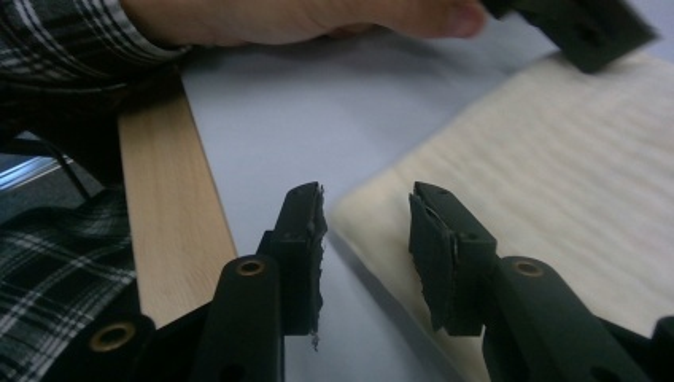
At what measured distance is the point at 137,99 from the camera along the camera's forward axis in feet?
0.69

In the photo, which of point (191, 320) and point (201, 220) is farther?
point (201, 220)

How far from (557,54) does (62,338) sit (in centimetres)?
27.8

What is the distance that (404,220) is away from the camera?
0.362 feet

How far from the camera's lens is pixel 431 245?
0.08m

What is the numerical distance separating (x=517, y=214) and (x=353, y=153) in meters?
0.07

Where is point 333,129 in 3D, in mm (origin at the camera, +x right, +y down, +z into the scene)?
(-2, -28, 157)

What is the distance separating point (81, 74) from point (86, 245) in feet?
0.42

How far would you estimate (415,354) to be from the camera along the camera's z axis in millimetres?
107

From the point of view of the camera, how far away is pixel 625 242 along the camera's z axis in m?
0.09

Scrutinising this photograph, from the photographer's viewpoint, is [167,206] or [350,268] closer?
[350,268]

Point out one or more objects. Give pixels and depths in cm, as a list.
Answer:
- checked sleeve [56,279]: 20.6 cm

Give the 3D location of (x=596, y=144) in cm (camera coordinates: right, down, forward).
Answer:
(8.5, -1.5, 11.2)

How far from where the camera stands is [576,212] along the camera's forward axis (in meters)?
0.10

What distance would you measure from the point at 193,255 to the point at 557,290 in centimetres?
13.4

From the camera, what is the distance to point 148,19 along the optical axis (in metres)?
0.15

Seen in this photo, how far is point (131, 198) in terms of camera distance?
0.577 ft
